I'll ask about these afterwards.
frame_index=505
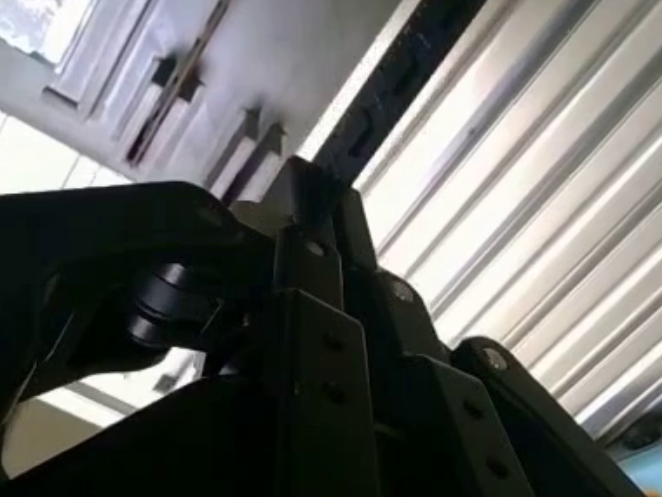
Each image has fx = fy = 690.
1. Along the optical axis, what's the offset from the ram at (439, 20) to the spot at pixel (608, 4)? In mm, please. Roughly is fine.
105 mm.
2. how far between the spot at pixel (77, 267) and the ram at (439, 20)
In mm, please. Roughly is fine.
90 mm.
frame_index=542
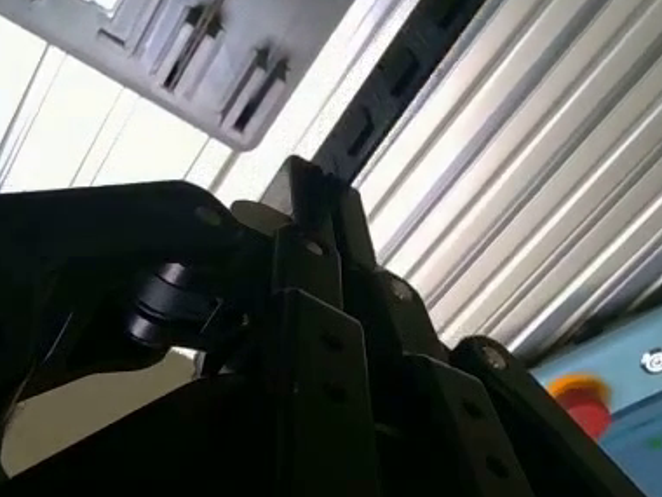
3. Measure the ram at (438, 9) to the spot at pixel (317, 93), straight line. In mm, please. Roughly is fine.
192 mm.
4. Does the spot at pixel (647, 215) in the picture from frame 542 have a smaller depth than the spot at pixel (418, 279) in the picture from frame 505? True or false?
False.
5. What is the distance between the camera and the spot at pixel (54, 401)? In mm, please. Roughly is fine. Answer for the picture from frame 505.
322 mm.
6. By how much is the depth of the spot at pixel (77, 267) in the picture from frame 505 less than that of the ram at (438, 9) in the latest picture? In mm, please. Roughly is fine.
56 mm.
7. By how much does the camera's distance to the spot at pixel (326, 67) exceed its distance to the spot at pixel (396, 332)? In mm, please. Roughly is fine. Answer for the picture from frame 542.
216 mm.
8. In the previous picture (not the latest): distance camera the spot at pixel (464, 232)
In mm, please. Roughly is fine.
289 mm.
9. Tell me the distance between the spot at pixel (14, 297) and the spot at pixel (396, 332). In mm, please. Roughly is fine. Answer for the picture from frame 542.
56 mm.
